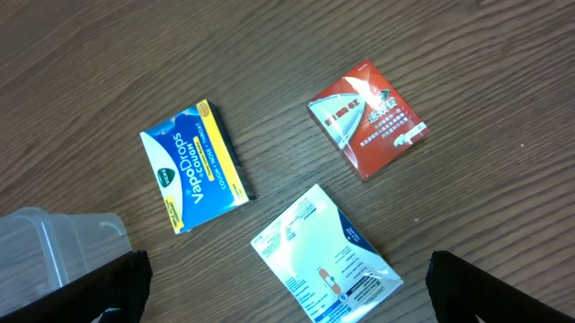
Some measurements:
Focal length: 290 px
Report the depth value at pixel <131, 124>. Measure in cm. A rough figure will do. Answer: approx. 34 centimetres
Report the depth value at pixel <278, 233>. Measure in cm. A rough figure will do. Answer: approx. 26 centimetres
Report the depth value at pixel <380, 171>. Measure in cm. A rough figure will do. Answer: approx. 28 centimetres
